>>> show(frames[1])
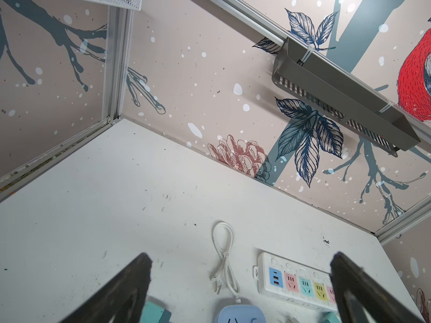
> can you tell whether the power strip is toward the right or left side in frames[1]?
Right
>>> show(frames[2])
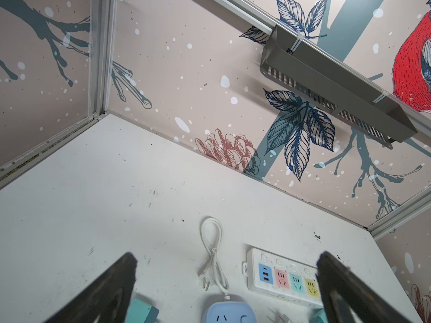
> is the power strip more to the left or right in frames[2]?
Right
